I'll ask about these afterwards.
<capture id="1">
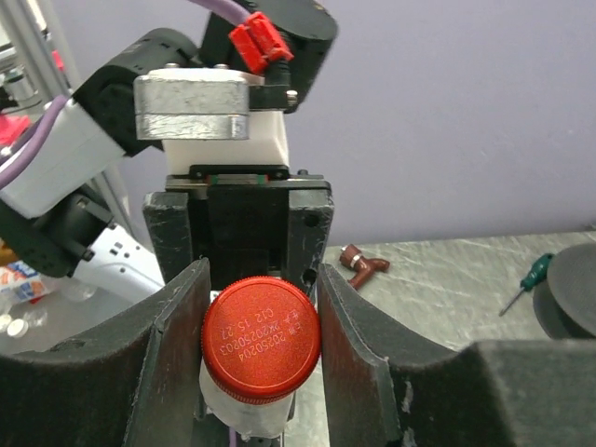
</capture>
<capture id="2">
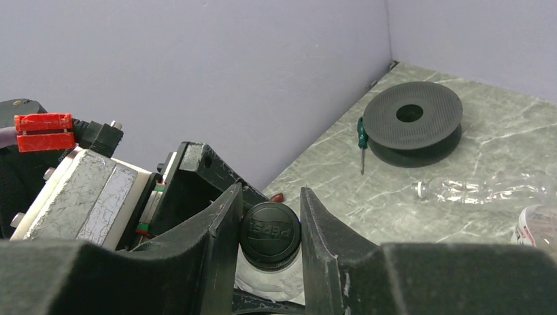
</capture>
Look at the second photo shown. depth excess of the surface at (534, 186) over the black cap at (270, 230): 37 cm
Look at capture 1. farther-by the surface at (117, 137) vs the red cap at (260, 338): 15 cm
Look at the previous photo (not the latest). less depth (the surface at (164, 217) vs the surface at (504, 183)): The surface at (164, 217)
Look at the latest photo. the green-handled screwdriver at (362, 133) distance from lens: 71 cm
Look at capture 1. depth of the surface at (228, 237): 21 cm
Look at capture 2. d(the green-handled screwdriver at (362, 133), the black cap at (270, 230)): 61 cm
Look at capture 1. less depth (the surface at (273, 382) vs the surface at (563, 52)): The surface at (273, 382)
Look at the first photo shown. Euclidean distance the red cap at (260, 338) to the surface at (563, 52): 66 cm
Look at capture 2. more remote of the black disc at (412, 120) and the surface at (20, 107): The black disc at (412, 120)
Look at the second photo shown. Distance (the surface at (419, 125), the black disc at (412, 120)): 5 cm
